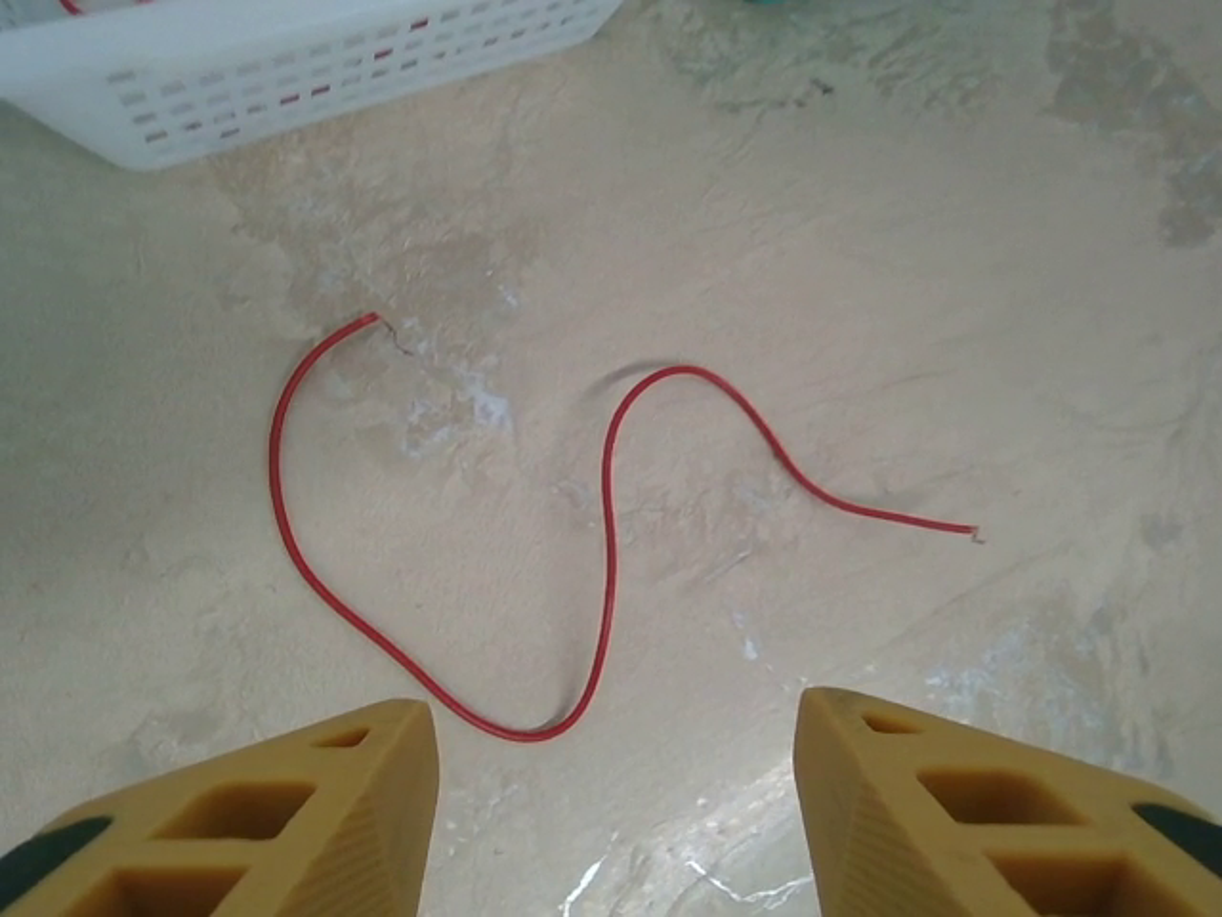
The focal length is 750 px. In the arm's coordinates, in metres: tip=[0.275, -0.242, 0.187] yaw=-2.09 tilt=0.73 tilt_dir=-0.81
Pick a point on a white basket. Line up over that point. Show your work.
White basket: pixel (294, 65)
Spot straight below the gripper: (481, 666)
Error right in the picture ≈ -0.068 m
Error up in the picture ≈ 0.170 m
Picture right, in the arm's axes = (cos(yaw), sin(yaw)) = (cos(-2.09), sin(-2.09)) = (-0.496, -0.868)
Picture up, in the arm's axes = (-sin(yaw), cos(yaw)) = (0.868, -0.496)
Move = error right * picture right + error up * picture up = -0.068 * (-0.496, -0.868) + 0.170 * (0.868, -0.496) = (0.181, -0.025) m
New position = tip + move = (0.275, -0.242) + (0.181, -0.025) = (0.456, -0.267) m
Length of the move = sqrt(0.181^2 + (-0.025)^2) = 0.183 m
Lined up before the move (within 0.02 m)? 0.183 >= 0.02, so no
